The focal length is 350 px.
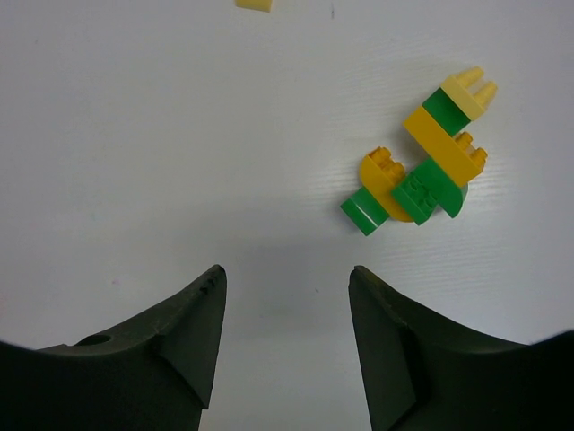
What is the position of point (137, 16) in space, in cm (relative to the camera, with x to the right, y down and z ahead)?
(-14.6, -19.1, 33.1)

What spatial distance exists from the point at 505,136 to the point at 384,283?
0.241 m

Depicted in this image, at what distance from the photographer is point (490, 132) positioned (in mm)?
292

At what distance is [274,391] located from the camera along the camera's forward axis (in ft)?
1.078

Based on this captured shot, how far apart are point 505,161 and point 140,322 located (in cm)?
30.6

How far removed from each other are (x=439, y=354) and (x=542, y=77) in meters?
0.318

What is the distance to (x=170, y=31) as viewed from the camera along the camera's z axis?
0.327m

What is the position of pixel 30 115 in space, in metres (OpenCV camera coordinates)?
(-0.263, -0.103, 0.352)

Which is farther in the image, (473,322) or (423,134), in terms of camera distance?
(473,322)

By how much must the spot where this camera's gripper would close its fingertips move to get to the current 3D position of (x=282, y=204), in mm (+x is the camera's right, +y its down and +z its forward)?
(-6, -36, 171)

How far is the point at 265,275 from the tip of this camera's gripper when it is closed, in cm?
18.0

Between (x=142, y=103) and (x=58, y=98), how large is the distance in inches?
3.56

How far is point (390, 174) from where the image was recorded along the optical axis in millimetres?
265

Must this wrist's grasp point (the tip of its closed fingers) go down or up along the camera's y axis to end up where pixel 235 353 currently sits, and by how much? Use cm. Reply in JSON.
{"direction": "down", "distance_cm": 10.5}

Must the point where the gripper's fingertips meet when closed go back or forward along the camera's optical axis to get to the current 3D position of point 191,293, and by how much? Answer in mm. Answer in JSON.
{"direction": "back", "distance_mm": 38}

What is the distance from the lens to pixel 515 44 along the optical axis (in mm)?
285

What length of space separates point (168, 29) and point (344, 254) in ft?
0.870

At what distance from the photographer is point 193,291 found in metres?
0.112

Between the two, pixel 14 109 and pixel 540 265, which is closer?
pixel 540 265

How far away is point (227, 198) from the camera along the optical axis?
32.7 centimetres

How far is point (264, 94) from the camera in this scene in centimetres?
31.7

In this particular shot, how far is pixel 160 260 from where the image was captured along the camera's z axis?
1.112ft

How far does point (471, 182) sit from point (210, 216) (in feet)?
0.761

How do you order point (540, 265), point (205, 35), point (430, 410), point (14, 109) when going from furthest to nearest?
point (14, 109)
point (205, 35)
point (540, 265)
point (430, 410)

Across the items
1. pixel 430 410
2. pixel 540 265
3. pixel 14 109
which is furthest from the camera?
pixel 14 109

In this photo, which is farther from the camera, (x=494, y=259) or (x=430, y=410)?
(x=494, y=259)

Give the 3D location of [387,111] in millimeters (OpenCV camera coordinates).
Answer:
(83, -91, 303)
